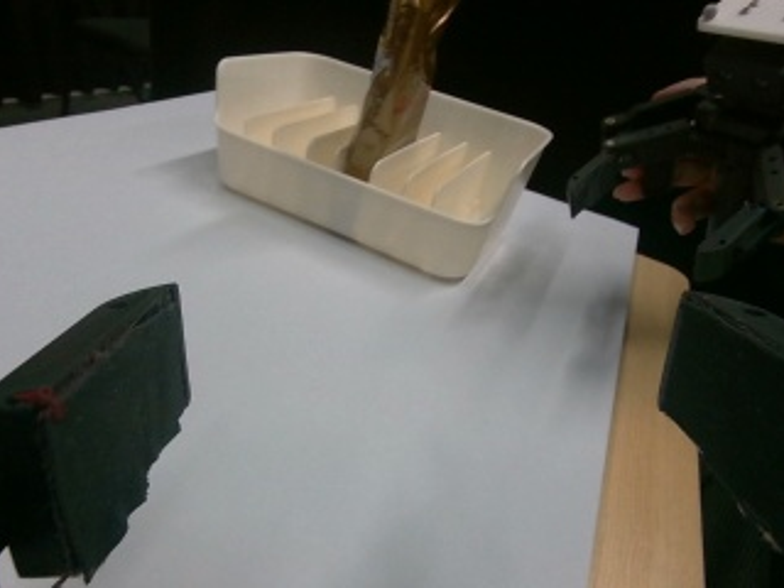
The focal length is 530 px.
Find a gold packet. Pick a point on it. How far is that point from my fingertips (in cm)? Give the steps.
Where the fingertips would meet: pixel (420, 329), depth: about 11.4 cm
Gold packet: pixel (405, 57), depth: about 34.8 cm
Ahead = object depth - fingertip depth = 34.8 - 11.4 = 23.4 cm
Right of the fingertips: about 1.0 cm
Down from the fingertips: about -16.3 cm
Total distance = sqrt(ahead^2 + right^2 + down^2) = sqrt(23.4^2 + 1.0^2 + (-16.3)^2) = 28.5 cm
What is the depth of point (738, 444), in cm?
7.4
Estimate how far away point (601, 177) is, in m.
0.317
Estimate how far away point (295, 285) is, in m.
0.328
